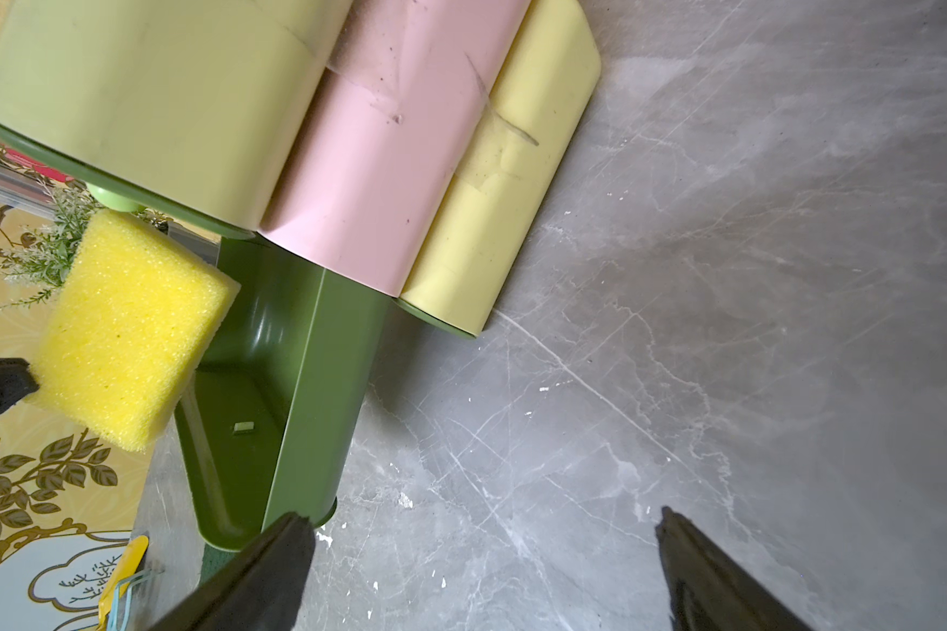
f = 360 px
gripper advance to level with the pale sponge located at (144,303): 107mm
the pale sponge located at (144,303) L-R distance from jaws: 170mm left
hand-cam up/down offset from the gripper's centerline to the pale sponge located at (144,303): 14mm up
